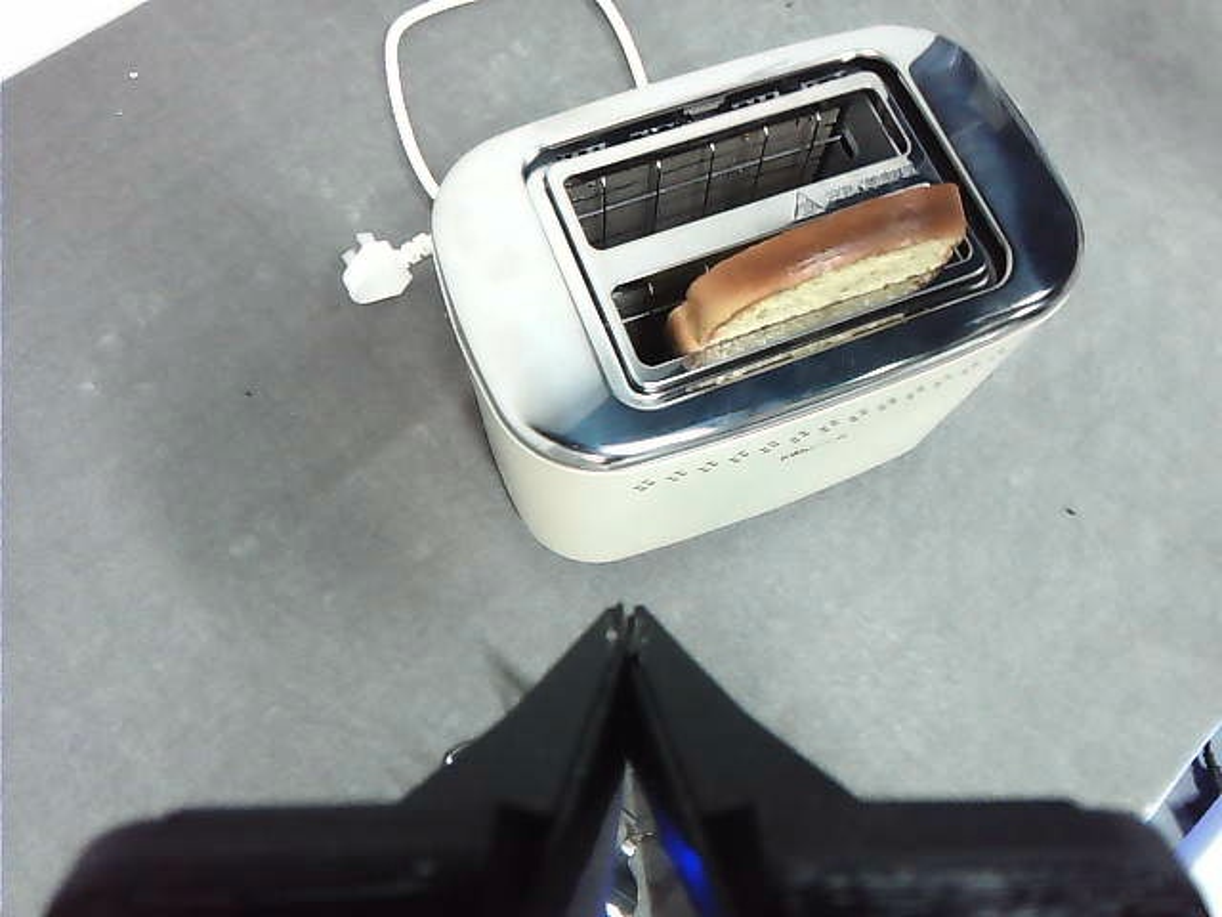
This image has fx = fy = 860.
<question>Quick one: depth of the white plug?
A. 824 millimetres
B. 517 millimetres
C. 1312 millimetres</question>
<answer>B</answer>
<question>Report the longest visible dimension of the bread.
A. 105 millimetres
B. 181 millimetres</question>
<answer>A</answer>
